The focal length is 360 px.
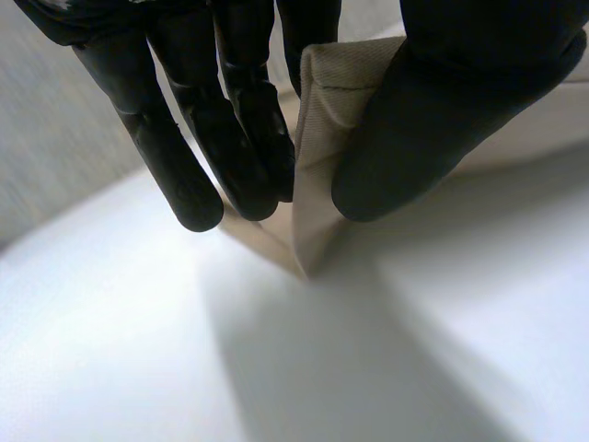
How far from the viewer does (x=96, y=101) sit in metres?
0.560

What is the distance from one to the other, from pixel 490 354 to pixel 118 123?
615 millimetres

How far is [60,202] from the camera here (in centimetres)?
59.5

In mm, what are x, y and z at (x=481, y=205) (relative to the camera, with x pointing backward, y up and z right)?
(-190, 10, 98)

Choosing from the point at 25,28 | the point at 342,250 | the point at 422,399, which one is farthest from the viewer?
the point at 25,28

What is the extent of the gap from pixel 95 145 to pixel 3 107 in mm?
124

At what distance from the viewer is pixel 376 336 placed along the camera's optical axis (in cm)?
15.6

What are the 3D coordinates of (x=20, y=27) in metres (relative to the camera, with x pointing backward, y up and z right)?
(-0.495, 0.272, -0.379)

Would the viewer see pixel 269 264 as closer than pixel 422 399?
No

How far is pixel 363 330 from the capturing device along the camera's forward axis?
161 millimetres

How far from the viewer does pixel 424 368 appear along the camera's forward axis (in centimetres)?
13.6

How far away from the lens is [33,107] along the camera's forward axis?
0.533 meters

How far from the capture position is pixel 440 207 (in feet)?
0.664

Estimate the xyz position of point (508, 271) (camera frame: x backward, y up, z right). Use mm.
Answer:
(-153, -20, 91)

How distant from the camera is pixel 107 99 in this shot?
1.851ft

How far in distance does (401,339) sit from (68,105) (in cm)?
60.4

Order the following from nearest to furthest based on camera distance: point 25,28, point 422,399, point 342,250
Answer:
point 422,399 < point 342,250 < point 25,28

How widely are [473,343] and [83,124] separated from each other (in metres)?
0.622

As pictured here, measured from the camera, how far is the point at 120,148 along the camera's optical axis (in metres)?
0.598

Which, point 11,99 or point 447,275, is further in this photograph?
point 11,99

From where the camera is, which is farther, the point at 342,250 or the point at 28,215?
the point at 28,215

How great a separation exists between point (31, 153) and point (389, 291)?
1.998 ft

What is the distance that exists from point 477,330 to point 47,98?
0.636m
